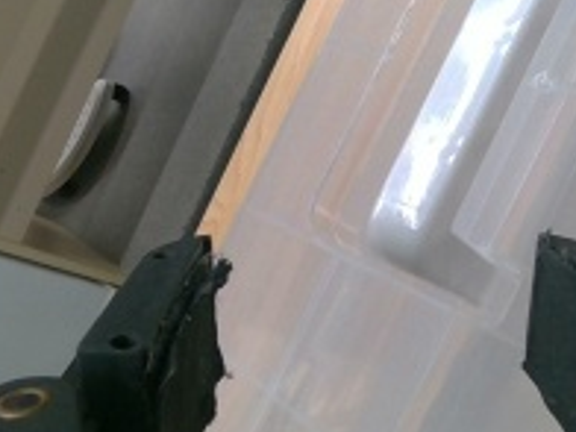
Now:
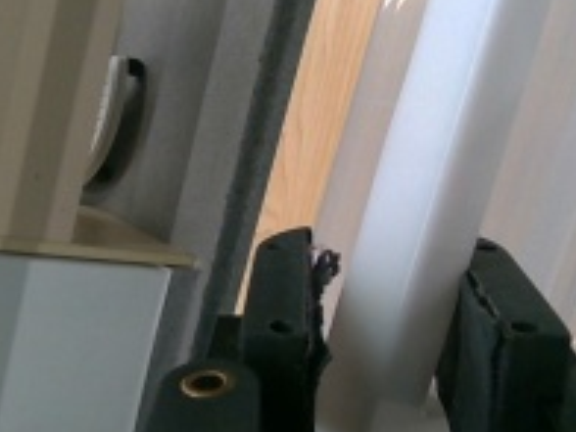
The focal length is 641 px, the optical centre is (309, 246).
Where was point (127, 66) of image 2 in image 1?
[112, 91]
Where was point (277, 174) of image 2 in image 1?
[229, 173]
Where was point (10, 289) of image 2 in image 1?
out of view
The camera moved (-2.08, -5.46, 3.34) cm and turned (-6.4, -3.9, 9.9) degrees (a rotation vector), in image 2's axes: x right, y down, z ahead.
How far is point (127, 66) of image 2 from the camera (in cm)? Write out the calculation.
Same point in image 1: (112, 91)
Lens distortion: small
Without the rotation = (112, 91) rotated by (6.4, 3.9, -9.9) degrees = (123, 51)
Shift in y = 51 - 66 = -15 px
Pixels from centre = 51 - 246 = -195 px
Depth = (focal length * move down - pixels from centre * move ahead) / shift = (641 * (-5.46) - (-195) * 3.34) / (-15) = (-3499.86 - (-651.3)) / (-15) = -2848.56 / (-15) = 189.9 cm
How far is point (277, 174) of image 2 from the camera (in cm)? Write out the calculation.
Same point in image 1: (229, 173)
Lens distortion: small
Without the rotation = (229, 173) rotated by (6.4, 3.9, -9.9) degrees = (254, 112)
Shift in y = 112 - 174 = -62 px
Pixels from centre = 112 - 246 = -134 px
Depth = (focal length * move down - pixels from centre * move ahead) / shift = (641 * (-5.46) - (-134) * 3.34) / (-62) = (-3499.86 - (-447.56)) / (-62) = -3052.3 / (-62) = 49.2 cm
